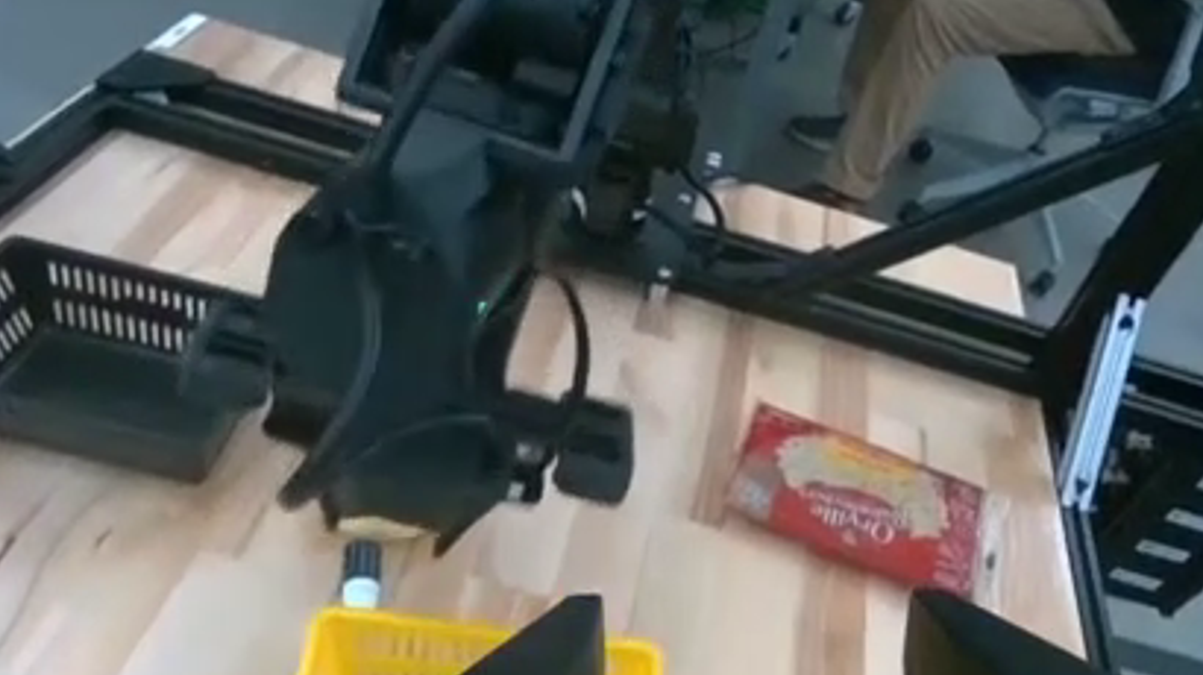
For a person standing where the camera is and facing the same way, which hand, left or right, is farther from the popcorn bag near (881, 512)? left
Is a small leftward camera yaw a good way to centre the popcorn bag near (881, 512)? no
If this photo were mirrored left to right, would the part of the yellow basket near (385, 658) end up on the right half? yes
